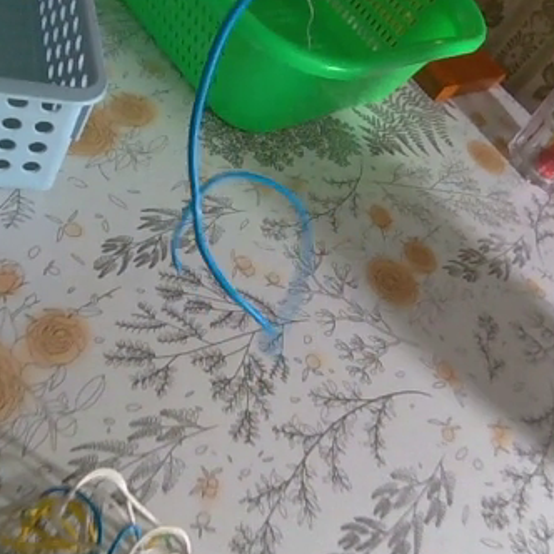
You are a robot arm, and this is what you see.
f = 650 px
Projected onto the approach axis, the distance from the fingertips to the knot near (90,548) comes to 10 cm.
To center on the knot near (90,548), the arm must translate left.
In tool coordinates, the vertical delta from the gripper's pointing axis to the knot near (90,548) is 15 cm down.
